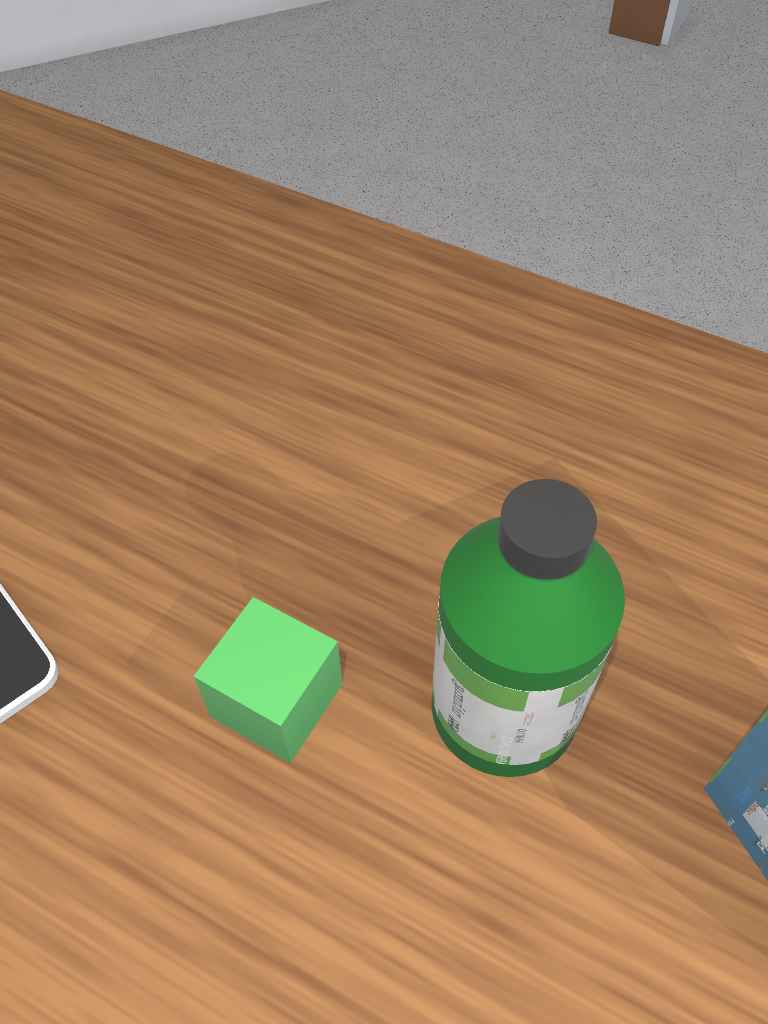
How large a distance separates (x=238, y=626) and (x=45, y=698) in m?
0.10

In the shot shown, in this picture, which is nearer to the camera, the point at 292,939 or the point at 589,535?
the point at 589,535

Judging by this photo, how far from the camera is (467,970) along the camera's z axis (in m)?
0.36

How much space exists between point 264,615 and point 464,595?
109mm

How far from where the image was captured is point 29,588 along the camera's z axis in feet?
1.49

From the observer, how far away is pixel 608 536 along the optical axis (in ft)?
1.53

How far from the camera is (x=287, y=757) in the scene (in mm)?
399

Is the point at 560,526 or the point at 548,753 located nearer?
the point at 560,526

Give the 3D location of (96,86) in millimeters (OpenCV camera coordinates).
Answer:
(-696, -1030, 2290)

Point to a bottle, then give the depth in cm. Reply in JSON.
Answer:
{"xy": [523, 630], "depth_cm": 31.0}

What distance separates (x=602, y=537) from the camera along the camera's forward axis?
468 mm

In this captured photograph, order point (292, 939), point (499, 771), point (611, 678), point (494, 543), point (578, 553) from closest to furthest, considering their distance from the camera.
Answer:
point (578, 553) → point (494, 543) → point (292, 939) → point (499, 771) → point (611, 678)

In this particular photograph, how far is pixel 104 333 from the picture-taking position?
552mm

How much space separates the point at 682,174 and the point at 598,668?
6.543 ft

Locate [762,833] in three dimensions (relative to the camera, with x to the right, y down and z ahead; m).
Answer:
(0.145, 0.123, 0.364)

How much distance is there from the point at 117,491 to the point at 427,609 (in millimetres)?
172

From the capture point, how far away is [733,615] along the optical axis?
442 mm

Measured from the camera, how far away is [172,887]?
0.38m
